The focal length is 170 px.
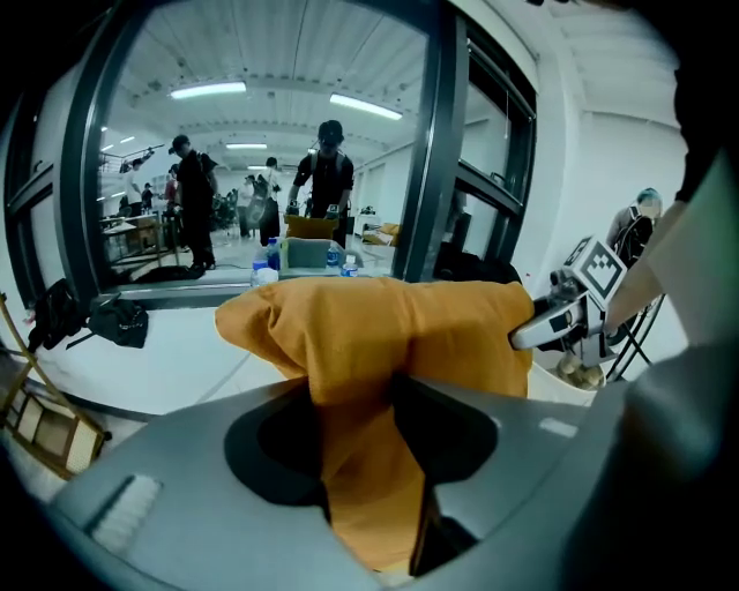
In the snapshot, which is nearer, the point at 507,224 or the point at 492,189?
the point at 492,189

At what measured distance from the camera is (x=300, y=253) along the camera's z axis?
39.44 inches

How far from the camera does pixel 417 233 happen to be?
2.651 ft

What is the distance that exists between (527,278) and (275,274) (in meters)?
1.564

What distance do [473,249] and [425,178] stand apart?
997 mm

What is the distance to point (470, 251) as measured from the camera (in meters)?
1.450

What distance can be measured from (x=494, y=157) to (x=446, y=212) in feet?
3.597

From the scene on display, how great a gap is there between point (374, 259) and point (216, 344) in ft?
4.652

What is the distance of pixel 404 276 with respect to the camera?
0.929 metres

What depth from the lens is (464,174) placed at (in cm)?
68.9

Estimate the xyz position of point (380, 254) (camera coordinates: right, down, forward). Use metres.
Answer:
(0.139, -0.430, 1.771)

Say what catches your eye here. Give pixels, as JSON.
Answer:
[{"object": "orange fabric", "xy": [380, 336]}]

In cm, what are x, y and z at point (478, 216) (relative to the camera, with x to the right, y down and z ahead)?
(98.9, -70.8, 131.8)

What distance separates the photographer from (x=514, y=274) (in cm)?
88.5

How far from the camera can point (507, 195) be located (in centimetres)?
87.6

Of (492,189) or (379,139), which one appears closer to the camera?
(492,189)

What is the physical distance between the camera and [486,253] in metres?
1.306

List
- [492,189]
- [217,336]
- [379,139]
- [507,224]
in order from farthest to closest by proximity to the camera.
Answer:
[379,139] → [507,224] → [492,189] → [217,336]
